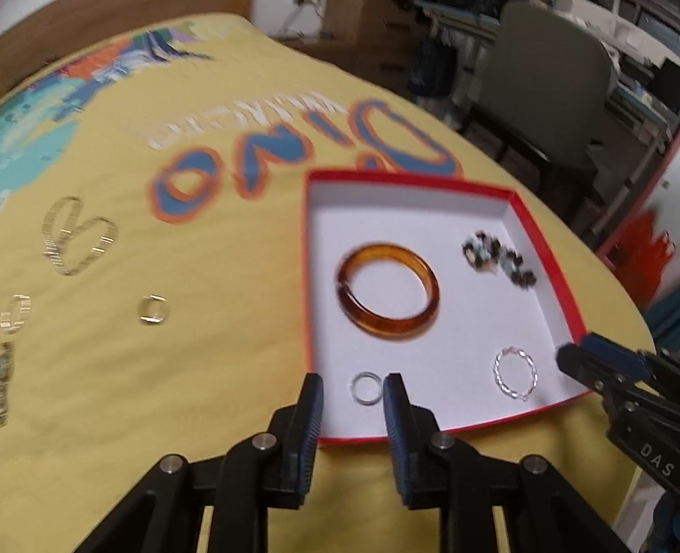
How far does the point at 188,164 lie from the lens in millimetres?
290

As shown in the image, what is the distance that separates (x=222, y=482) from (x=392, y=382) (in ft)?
0.235

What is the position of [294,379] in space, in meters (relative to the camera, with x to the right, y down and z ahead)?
(-0.028, 0.062, 0.179)

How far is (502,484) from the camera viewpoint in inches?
2.30

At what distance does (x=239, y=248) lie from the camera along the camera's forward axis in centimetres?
23.2

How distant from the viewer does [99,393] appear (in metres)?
0.147

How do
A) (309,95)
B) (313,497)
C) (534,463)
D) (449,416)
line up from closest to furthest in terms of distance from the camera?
(534,463)
(313,497)
(449,416)
(309,95)

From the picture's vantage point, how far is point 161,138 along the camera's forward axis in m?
0.329

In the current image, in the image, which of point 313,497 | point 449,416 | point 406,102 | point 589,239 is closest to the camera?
point 313,497

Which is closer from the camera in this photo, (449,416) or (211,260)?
(449,416)

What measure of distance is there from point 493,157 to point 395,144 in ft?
4.813

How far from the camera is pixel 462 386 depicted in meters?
0.188

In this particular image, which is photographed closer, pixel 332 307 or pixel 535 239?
pixel 332 307

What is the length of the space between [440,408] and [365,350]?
0.063 meters

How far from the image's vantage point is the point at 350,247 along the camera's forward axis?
24.7 centimetres

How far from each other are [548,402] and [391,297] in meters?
0.148

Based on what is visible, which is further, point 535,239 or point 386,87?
point 386,87

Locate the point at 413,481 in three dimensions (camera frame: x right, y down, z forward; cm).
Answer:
(1.8, 5.1, 6.4)

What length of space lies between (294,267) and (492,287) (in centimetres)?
16.3

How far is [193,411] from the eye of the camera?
15.5 cm

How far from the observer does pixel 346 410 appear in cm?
17.3

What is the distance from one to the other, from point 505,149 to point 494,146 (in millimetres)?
392

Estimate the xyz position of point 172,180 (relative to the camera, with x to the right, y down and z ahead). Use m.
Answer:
(-0.170, -0.100, 0.272)
